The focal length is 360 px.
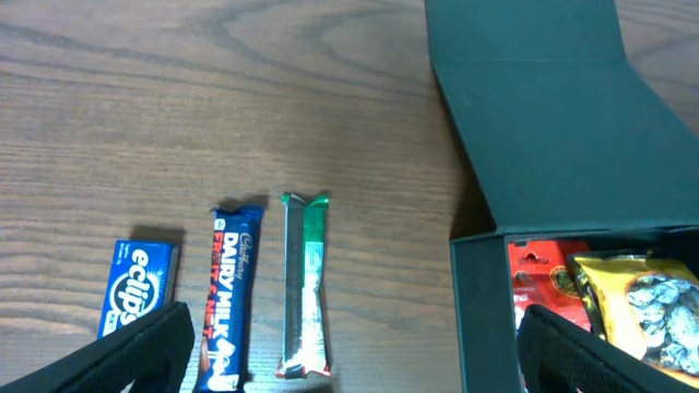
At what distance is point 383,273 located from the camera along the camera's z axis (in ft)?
0.934

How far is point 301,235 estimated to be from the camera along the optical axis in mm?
263

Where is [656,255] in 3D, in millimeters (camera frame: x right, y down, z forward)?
(248, 48, 285)

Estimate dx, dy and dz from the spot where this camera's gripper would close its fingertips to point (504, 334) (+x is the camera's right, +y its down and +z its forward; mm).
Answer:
(94, 50, 120)

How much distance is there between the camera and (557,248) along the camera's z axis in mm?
281

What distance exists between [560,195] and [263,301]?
0.738 feet

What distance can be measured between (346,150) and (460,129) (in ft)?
0.303

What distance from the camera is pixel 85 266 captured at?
26.0 cm

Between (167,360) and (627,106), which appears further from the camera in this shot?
(627,106)

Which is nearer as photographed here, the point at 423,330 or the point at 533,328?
the point at 533,328

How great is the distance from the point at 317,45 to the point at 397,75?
7.5cm

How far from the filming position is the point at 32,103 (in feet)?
0.905

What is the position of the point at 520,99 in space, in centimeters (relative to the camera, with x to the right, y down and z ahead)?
(14.2, -8.2, 29.8)

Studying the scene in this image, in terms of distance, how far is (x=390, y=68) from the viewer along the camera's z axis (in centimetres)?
31.6

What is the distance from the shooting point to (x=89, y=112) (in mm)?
280

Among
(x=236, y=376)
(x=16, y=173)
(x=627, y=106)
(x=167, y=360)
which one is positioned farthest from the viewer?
(x=627, y=106)

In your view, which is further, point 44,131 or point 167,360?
point 44,131

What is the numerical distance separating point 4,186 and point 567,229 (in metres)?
0.399

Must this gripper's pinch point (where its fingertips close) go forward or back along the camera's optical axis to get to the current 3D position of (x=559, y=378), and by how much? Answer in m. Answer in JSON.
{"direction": "back", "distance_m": 0.017}

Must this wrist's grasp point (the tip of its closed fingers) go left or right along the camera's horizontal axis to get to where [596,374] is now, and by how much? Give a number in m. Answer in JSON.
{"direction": "right", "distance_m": 0.047}

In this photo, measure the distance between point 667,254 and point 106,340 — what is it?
0.383m

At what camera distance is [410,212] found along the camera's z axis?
0.296 metres

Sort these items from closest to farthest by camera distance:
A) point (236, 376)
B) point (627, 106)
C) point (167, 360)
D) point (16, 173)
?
point (167, 360) < point (236, 376) < point (16, 173) < point (627, 106)

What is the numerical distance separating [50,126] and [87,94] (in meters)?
0.037

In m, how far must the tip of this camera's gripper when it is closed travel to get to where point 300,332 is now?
0.171

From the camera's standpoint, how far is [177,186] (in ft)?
0.911

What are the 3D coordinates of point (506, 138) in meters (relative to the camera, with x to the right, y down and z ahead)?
(0.116, -0.044, 0.266)
